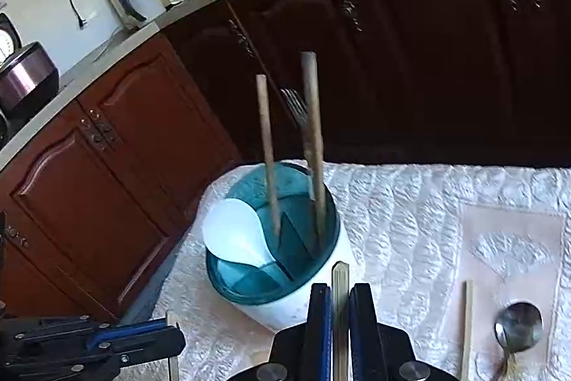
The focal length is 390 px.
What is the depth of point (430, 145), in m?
1.122
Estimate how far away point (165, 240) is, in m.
1.391
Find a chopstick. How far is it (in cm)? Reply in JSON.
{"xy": [272, 192], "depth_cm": 34.0}
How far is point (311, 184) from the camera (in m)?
0.309
